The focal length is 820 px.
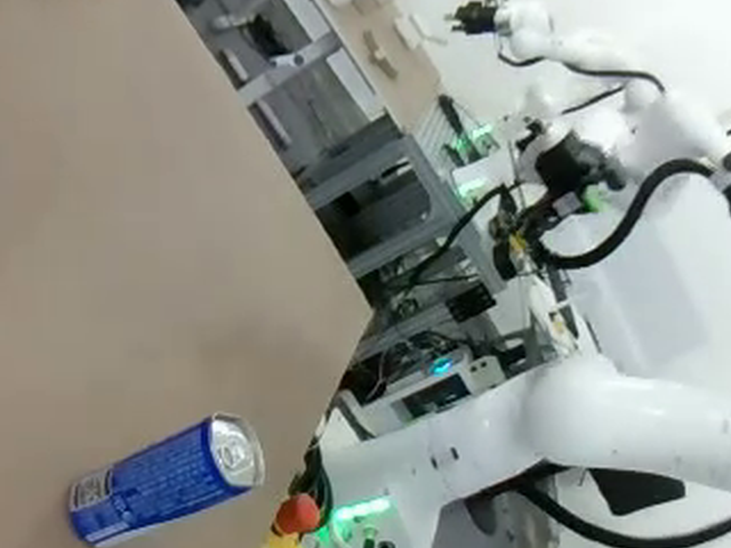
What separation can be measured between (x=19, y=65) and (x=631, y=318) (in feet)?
7.917

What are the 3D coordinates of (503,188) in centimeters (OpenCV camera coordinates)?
(45.6, -28.8, 269.6)

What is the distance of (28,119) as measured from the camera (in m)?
0.643

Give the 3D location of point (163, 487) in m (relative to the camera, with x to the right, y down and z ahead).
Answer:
(-0.118, 0.124, 0.461)

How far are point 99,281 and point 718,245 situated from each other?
173.81 inches

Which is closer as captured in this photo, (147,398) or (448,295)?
(147,398)

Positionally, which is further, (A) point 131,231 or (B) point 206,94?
(B) point 206,94

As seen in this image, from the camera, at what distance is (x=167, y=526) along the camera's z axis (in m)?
0.578

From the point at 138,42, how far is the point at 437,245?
191.1 centimetres

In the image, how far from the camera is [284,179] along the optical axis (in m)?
1.071

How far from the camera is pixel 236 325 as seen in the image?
0.799 metres

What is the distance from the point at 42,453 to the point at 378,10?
261.9 centimetres

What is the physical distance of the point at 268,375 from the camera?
811 millimetres

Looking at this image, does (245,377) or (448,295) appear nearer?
(245,377)

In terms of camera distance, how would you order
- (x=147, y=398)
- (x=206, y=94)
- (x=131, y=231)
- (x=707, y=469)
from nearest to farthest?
(x=147, y=398) < (x=131, y=231) < (x=707, y=469) < (x=206, y=94)

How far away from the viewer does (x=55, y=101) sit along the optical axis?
0.687m

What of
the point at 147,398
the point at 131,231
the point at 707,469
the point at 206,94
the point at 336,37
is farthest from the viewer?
the point at 336,37

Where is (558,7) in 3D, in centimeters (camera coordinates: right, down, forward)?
(104.3, -144.4, 423.2)

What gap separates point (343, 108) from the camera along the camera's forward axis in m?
4.327

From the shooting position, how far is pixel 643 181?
997mm

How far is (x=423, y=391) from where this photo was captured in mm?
2847

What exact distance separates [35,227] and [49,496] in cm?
21.5

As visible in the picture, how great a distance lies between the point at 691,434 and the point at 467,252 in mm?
1805
